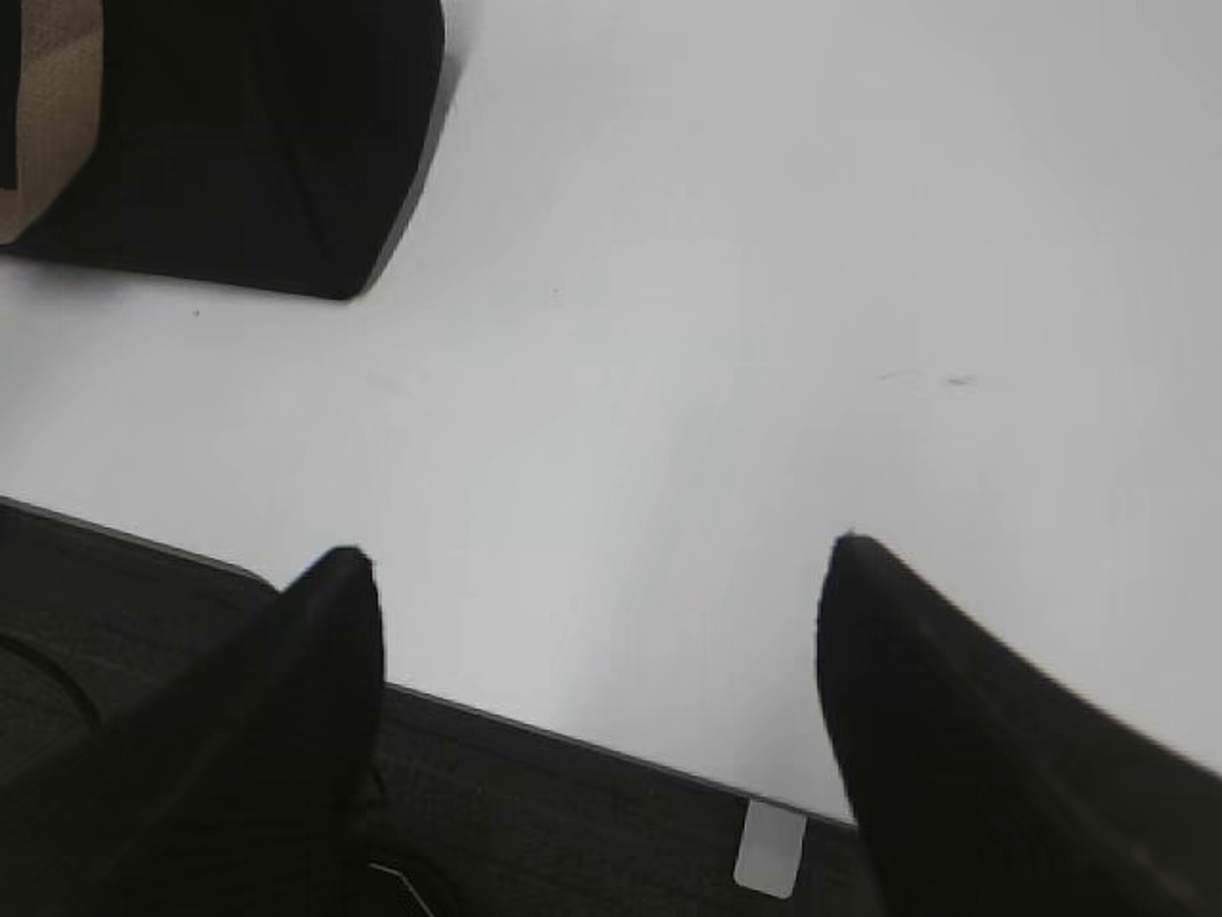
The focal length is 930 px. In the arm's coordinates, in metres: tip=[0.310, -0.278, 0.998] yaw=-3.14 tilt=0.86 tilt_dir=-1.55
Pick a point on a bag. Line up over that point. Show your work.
Bag: at (230, 136)
Spot straight below the gripper: (607, 834)
Offset right in the image ~ -0.129 m
Offset up in the image ~ 0.202 m
Image right, in the arm's axes = (cos(yaw), sin(yaw)) = (cos(-3.14), sin(-3.14)) = (-1.000, -0.002)
Image up, in the arm's axes = (-sin(yaw), cos(yaw)) = (0.002, -1.000)
Move = offset right * image right + offset up * image up = -0.129 * (-1.000, -0.002) + 0.202 * (0.002, -1.000) = (0.129, -0.202) m
Target = tip + move = (0.310, -0.278) + (0.129, -0.202) = (0.439, -0.480) m
Length of the move = sqrt(0.129**2 + (-0.202)**2) = 0.240 m
Lined up to begin with (within 0.02 m)? 0.240 >= 0.02, so no
